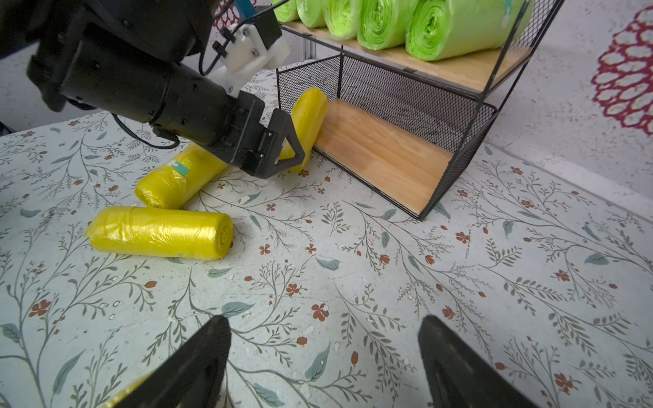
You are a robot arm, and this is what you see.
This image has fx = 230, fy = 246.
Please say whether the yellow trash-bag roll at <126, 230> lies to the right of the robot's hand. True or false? false
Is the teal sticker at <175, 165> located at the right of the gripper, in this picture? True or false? false
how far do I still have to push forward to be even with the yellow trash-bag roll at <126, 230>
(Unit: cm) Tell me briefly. About 13.1 cm along the axis.
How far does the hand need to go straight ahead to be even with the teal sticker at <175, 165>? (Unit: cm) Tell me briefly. 21.2 cm or so.
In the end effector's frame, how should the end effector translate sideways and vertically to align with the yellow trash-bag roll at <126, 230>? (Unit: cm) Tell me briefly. It's 20.4 cm left and 4.2 cm down.
